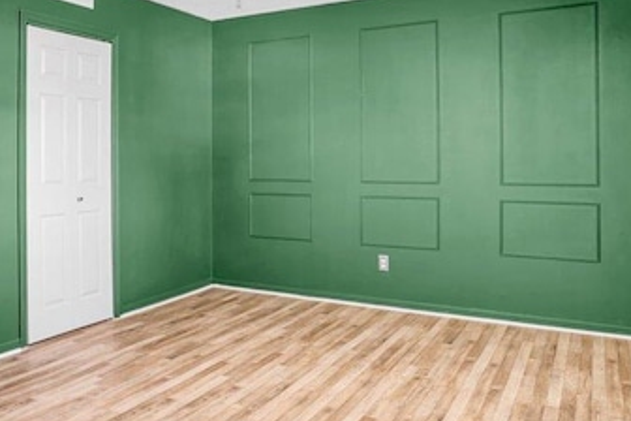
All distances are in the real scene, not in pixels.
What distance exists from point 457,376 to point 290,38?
3.31m

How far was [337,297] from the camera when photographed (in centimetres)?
562

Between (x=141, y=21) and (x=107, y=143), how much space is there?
1134mm

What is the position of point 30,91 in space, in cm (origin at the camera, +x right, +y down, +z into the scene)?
(-198, -83, 393)

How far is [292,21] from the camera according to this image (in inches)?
220

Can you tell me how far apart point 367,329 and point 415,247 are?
2.99 feet

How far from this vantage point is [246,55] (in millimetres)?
5801

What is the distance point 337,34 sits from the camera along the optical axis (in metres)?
5.40

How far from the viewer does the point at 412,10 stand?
5138 mm

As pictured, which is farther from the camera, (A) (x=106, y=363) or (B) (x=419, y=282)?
(B) (x=419, y=282)

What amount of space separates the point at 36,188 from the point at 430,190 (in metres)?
3.11

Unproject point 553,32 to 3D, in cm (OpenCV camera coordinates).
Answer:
(175, -135, 475)

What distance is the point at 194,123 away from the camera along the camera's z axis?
5.73 m

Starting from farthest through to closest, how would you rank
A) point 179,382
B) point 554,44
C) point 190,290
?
point 190,290 → point 554,44 → point 179,382

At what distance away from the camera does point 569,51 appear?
4.72 m

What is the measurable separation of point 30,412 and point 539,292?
3.68 metres

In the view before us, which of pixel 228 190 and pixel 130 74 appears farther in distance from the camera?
pixel 228 190

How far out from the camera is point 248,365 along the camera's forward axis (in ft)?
12.6

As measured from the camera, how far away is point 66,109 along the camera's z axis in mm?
4246

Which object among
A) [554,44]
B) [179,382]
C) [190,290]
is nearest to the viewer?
[179,382]

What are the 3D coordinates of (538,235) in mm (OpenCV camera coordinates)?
(1639, 168, 4915)

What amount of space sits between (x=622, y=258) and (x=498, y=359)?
1303 millimetres

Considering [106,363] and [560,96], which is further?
[560,96]
